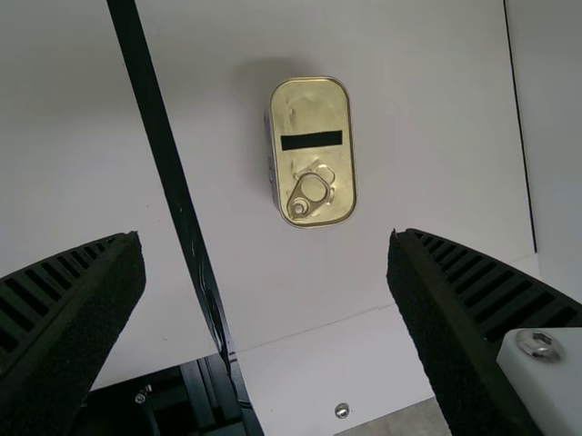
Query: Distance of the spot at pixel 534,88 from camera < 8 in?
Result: Nope
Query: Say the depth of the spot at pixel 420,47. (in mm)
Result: Approx. 301 mm
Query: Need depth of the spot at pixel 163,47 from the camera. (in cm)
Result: Approx. 26.1 cm
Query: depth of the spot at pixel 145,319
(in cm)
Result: Approx. 28.1 cm
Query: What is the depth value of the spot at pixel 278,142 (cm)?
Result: Approx. 24.1 cm
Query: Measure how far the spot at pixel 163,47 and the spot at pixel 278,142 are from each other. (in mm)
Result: Approx. 116 mm
